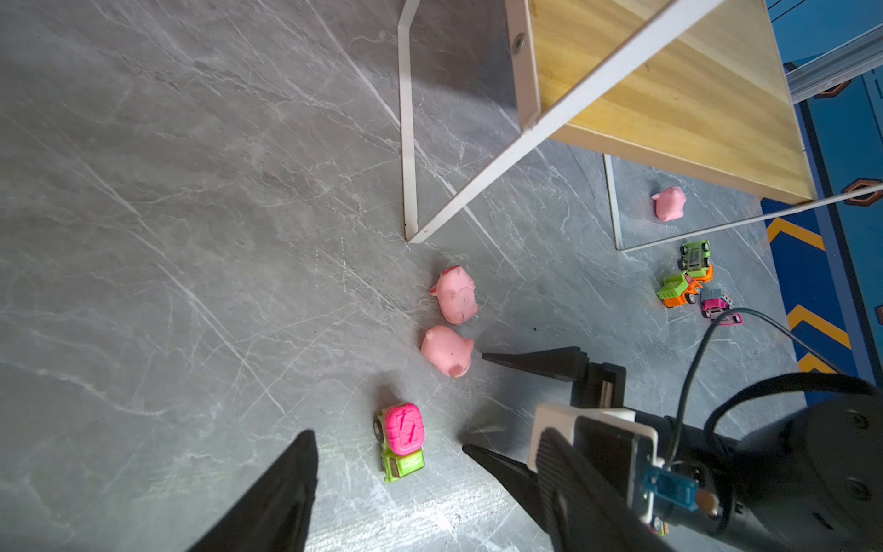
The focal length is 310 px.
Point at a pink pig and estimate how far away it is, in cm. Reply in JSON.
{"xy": [446, 349], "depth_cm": 24.2}
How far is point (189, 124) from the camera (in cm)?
21.4
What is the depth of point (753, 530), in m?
0.17
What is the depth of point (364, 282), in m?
0.25
